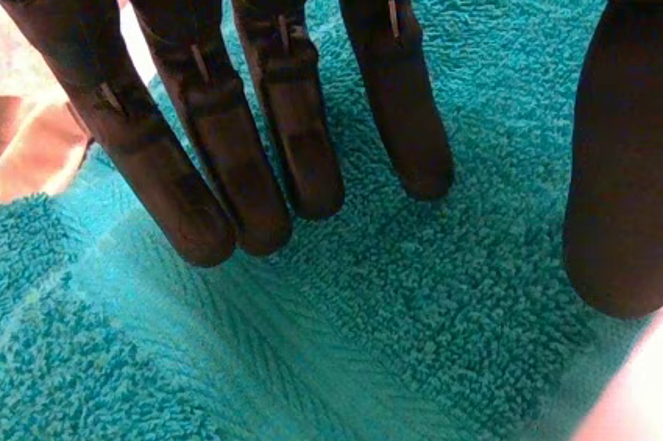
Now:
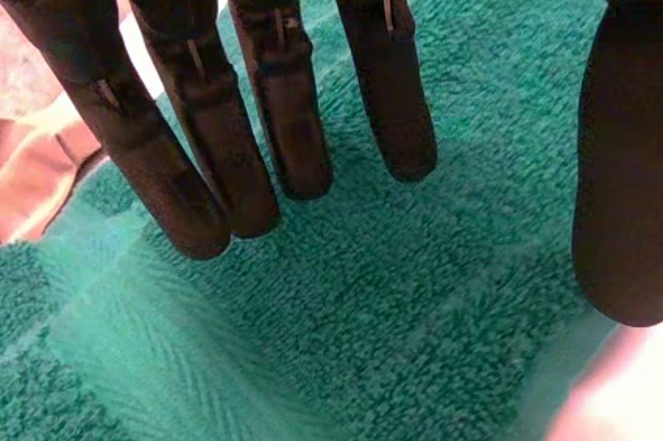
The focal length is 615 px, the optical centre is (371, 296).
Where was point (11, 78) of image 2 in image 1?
[15, 62]
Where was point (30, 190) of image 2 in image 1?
[41, 163]
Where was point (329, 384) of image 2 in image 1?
[376, 317]
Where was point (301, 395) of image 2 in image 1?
[344, 331]
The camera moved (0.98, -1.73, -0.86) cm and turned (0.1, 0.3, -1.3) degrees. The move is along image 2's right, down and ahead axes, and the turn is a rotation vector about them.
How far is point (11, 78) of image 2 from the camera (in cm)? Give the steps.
In image 1: (15, 62)
Lens distortion: small
Without the rotation = (15, 62) rotated by (-0.1, -0.3, 1.3) degrees = (16, 54)
Disparity in y = 54 - 78 = -24 px
Pixels from centre = 54 - 296 = -242 px
Depth = (focal length · move down - pixels from centre · move ahead) / disparity = (615 · (-1.73) - (-242) · (-0.86)) / (-24) = (-1063.95 - 208.12) / (-24) = -1272.07 / (-24) = 53.0 cm
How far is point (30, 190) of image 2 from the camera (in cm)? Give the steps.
In image 1: (41, 163)
Lens distortion: small
Without the rotation = (41, 163) rotated by (-0.1, -0.3, 1.3) degrees = (40, 156)
Disparity in y = 156 - 190 = -34 px
Pixels from centre = 156 - 296 = -140 px
Depth = (focal length · move down - pixels from centre · move ahead) / disparity = (615 · (-1.73) - (-140) · (-0.86)) / (-34) = (-1063.95 - 120.4) / (-34) = -1184.35 / (-34) = 34.8 cm
